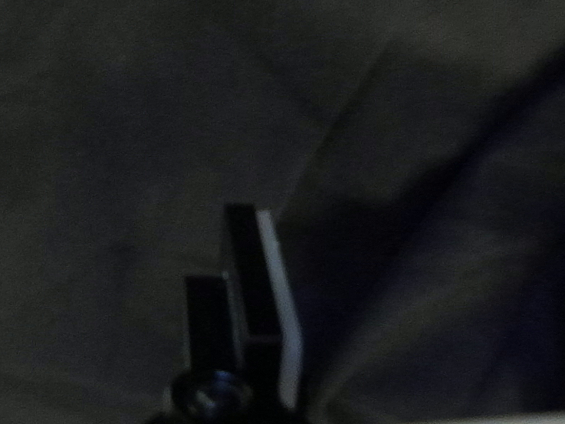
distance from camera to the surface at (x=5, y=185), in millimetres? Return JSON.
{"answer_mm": 229}
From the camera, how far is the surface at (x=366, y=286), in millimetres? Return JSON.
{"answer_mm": 230}
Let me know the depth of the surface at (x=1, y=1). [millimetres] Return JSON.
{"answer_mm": 184}
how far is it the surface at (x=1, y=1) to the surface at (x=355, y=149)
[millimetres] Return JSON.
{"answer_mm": 87}
